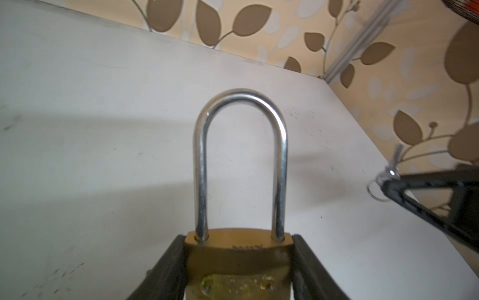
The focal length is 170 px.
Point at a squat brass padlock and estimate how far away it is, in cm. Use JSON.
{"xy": [238, 263], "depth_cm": 7.6}
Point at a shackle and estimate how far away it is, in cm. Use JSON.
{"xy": [240, 95], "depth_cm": 7.9}
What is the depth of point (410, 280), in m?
0.30
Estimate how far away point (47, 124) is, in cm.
20.1
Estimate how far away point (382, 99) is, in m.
0.57
